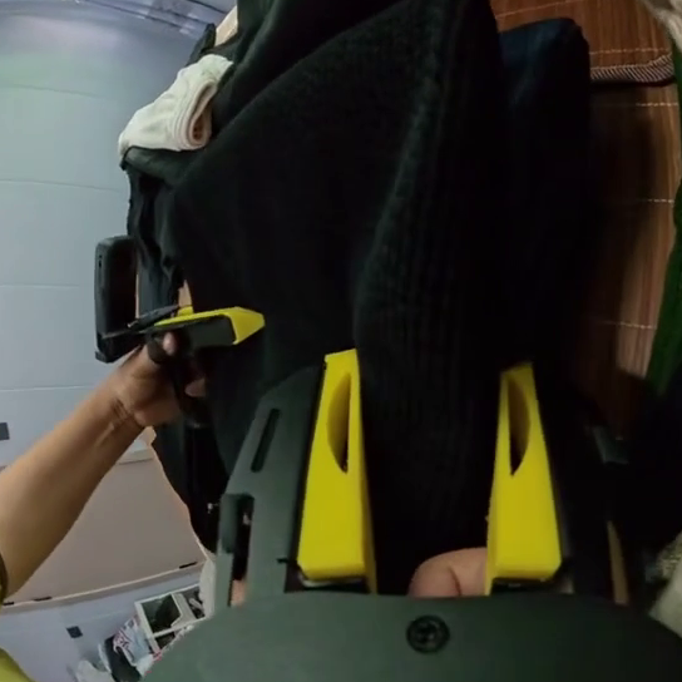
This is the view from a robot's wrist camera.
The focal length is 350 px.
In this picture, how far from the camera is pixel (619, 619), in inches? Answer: 1.2 inches.
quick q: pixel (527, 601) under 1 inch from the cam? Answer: No
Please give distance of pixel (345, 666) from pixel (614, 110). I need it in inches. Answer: The distance is about 7.7 inches.
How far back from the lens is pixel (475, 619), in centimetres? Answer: Maybe 4.0 centimetres.
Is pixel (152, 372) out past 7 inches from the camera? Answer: Yes
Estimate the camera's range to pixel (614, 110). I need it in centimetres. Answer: It's about 9.9 centimetres away.
